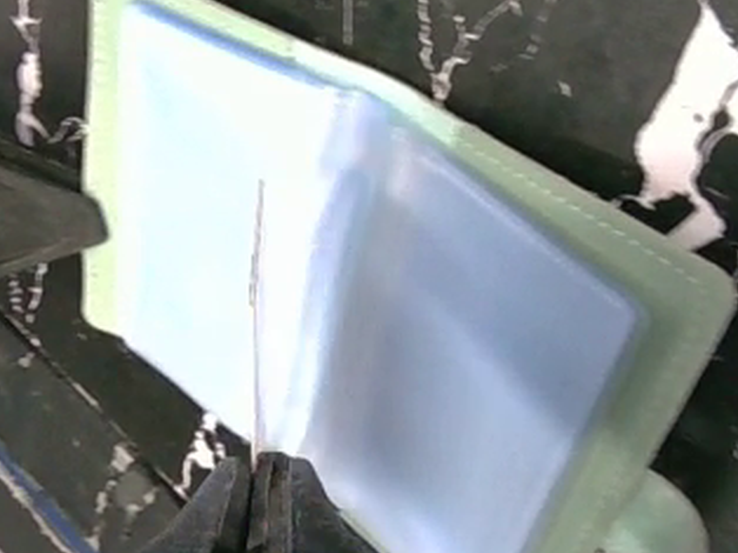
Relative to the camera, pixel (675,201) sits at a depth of 6 inches.
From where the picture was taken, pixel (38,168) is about 9 inches away.
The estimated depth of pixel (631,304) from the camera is 6 inches.
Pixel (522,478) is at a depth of 7 inches.
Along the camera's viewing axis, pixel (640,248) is 6 inches out.
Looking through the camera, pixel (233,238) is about 9 inches away.
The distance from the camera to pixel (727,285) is 6 inches.
